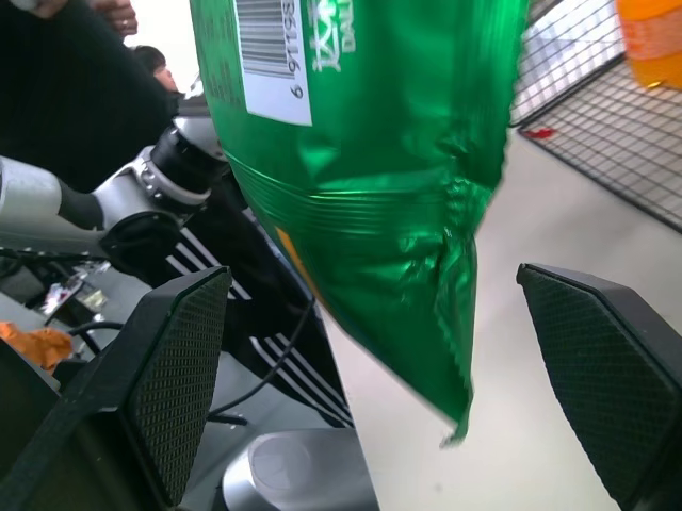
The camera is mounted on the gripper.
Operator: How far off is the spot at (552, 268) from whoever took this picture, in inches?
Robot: The camera is 3.8 inches from the spot at (552, 268).
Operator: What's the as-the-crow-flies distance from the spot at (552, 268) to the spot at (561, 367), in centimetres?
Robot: Just about 2.2 centimetres.
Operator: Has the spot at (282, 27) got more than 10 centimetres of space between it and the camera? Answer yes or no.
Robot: no
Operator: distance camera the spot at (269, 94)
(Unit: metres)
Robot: It's 0.094 metres away.
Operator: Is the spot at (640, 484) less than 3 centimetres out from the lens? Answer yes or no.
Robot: no
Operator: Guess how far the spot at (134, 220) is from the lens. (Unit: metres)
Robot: It's about 0.333 metres away.
